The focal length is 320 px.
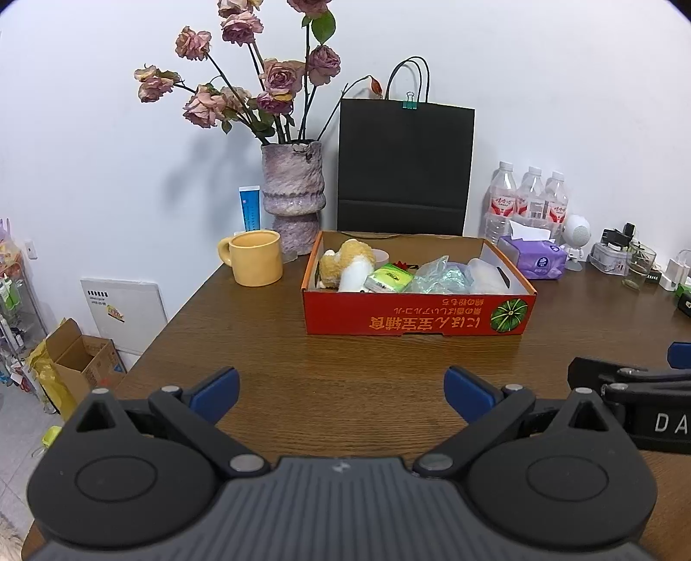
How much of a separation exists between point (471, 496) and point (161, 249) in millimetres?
988

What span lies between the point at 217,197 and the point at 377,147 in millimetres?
434

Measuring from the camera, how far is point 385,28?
0.523 metres

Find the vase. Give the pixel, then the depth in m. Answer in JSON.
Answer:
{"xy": [294, 194], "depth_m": 0.611}

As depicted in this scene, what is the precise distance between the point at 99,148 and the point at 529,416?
1.109 metres

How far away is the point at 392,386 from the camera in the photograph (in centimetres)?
35.7

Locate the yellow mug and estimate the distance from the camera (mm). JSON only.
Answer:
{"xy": [255, 257], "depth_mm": 538}

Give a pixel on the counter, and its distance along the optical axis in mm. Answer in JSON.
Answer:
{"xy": [354, 371], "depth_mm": 379}

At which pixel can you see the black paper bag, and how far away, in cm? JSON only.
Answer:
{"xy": [404, 168], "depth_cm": 56.8}

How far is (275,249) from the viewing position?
55.6 centimetres

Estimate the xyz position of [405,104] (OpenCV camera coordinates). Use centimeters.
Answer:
(11.5, -33.9, 51.3)

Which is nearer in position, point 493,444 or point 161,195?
point 493,444

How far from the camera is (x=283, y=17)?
523 millimetres

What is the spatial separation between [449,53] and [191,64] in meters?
0.608

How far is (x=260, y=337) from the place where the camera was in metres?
0.436

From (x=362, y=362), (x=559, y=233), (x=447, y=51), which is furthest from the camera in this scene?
(x=559, y=233)

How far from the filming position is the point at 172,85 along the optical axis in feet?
1.449

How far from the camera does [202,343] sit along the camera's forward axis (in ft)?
1.374

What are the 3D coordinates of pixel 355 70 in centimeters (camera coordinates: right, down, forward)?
(2.6, -47.2, 58.1)

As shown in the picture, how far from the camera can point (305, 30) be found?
0.539 meters

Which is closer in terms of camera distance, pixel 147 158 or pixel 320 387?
pixel 320 387
